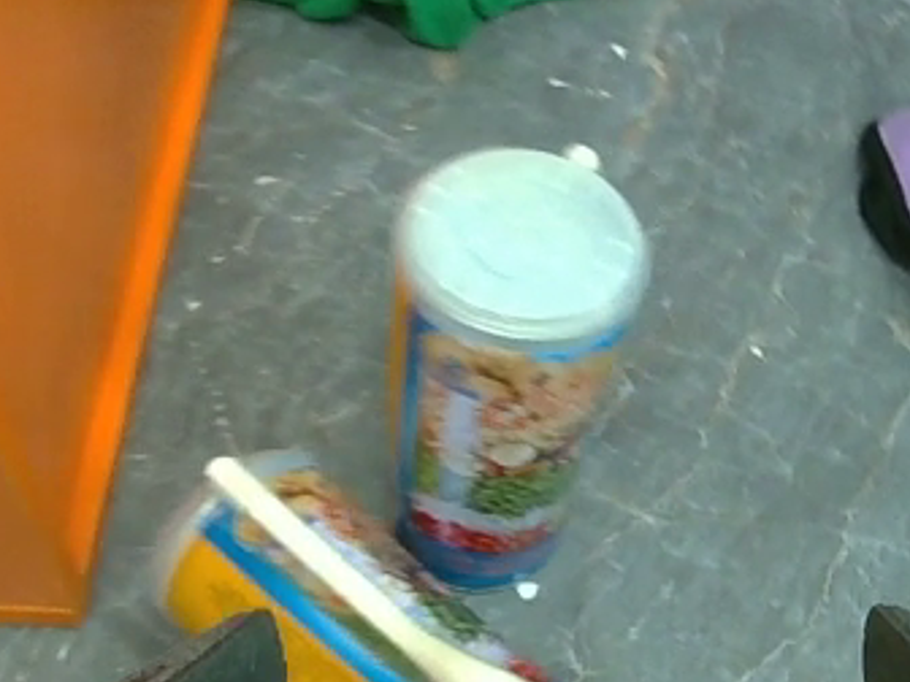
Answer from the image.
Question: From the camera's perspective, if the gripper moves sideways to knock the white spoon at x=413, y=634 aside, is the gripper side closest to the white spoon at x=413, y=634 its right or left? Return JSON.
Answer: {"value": "left"}

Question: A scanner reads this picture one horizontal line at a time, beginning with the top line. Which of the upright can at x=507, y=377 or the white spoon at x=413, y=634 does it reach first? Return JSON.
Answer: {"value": "the upright can"}

